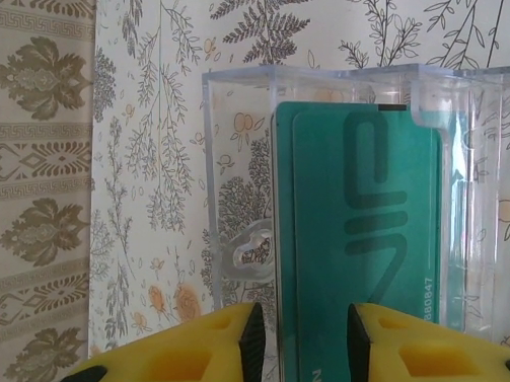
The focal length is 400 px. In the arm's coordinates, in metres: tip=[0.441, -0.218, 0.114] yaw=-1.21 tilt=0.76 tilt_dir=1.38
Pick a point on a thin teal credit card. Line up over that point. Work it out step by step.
Thin teal credit card: pixel (358, 181)
Spot straight below the gripper: (305, 321)
Error right in the picture ≈ 0.007 m
Error up in the picture ≈ 0.032 m
Picture right, in the arm's axes = (cos(yaw), sin(yaw)) = (cos(-1.21), sin(-1.21)) = (0.353, -0.936)
Picture up, in the arm's axes = (-sin(yaw), cos(yaw)) = (0.936, 0.353)
Move = error right × picture right + error up × picture up = 0.007 × (0.353, -0.936) + 0.032 × (0.936, 0.353) = (0.032, 0.005) m
New position = tip + move = (0.441, -0.218) + (0.032, 0.005) = (0.473, -0.213) m
Length of the move = √(0.032² + 0.005²) = 0.032 m
Lined up before moving (within 0.02 m)? 0.032 ≥ 0.02, so no
